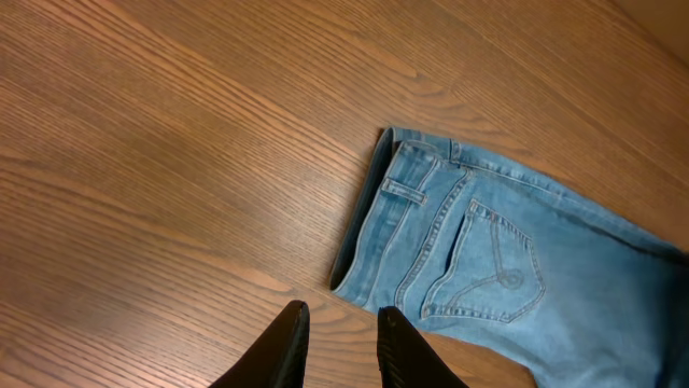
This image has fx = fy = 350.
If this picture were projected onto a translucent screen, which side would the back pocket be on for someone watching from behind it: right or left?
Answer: Left
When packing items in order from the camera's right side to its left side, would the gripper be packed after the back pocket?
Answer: Yes
